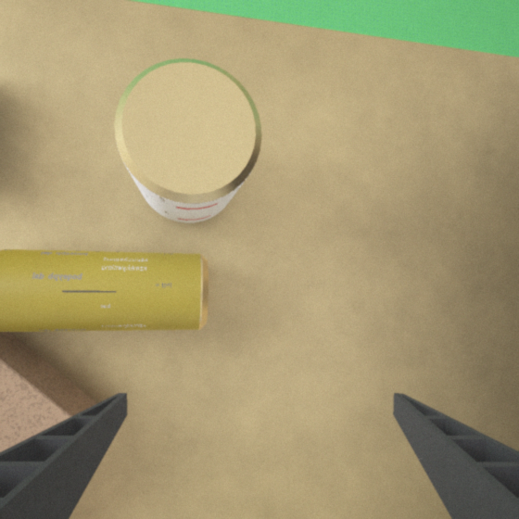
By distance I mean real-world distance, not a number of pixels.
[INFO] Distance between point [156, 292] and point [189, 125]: 11 centimeters
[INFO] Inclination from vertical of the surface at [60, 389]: 0 degrees
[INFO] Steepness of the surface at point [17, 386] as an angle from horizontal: 0 degrees
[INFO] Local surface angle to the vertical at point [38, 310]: 66 degrees
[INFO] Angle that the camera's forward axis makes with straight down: 11 degrees
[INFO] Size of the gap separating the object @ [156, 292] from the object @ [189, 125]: 2 centimeters
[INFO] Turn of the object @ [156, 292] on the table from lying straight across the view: 1 degree
